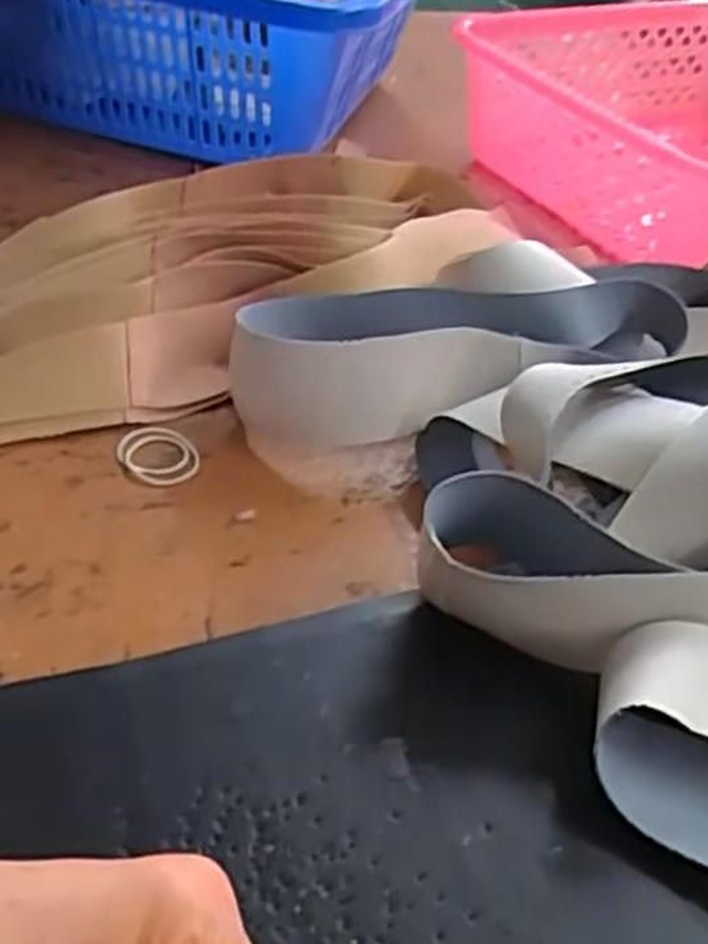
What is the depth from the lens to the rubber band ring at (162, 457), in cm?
54.4
